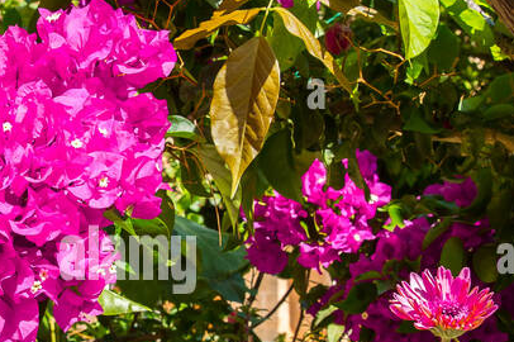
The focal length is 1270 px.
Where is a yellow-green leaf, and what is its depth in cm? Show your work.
Pixel: (243, 105)
Edge pixels: (232, 184), (257, 38)
Span in the image = sqrt((257 - 232)**2 + (184 - 38)**2) = 148 px
True span ~ 10.5 cm
Depth = focal length * true span / span in the image = 1270 * 10.5 / 148 = 90.1 cm
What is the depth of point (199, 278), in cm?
153.0
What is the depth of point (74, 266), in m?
0.860
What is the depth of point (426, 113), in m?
1.132
